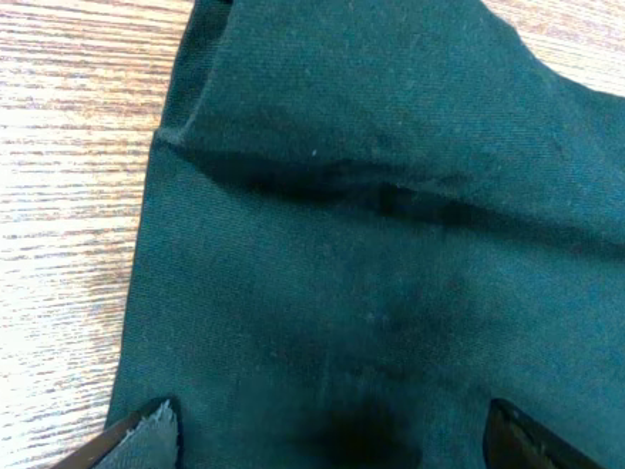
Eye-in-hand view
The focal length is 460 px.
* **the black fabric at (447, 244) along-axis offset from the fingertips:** 2 in
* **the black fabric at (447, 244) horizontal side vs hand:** Right
